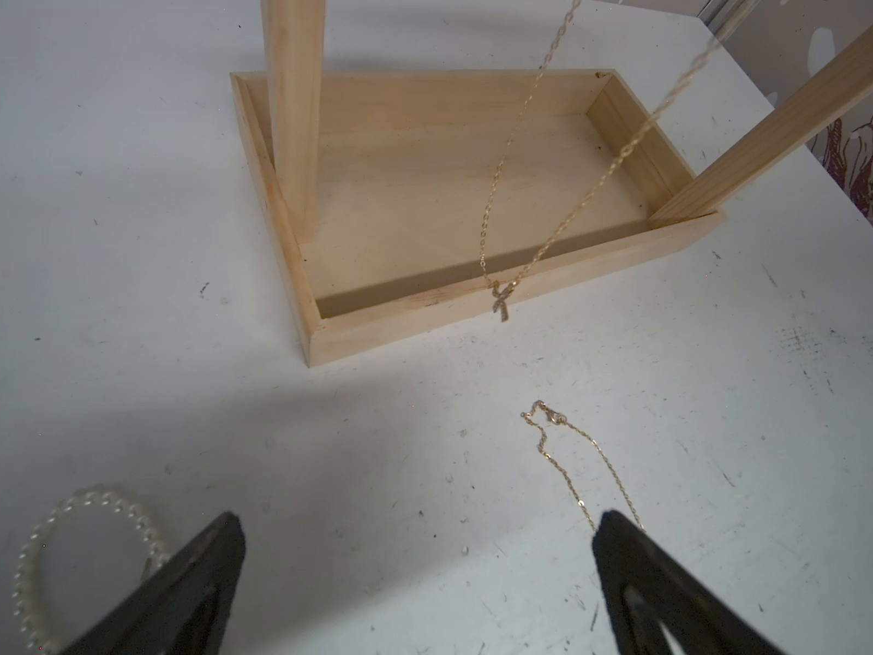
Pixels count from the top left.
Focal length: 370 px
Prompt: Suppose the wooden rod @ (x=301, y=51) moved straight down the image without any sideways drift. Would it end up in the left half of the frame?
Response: Yes

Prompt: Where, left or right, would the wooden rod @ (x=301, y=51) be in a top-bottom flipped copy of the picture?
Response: Left

